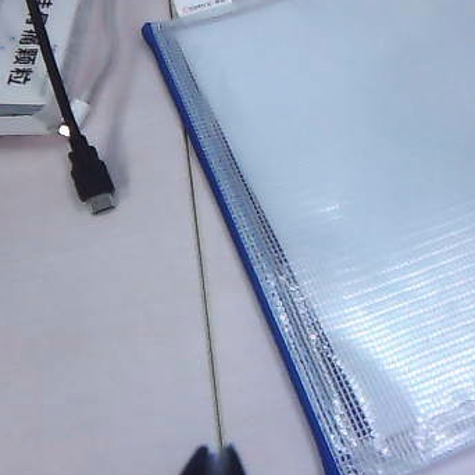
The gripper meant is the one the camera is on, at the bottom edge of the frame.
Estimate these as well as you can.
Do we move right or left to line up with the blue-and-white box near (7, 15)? Left
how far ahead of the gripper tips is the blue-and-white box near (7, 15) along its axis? Around 365 mm
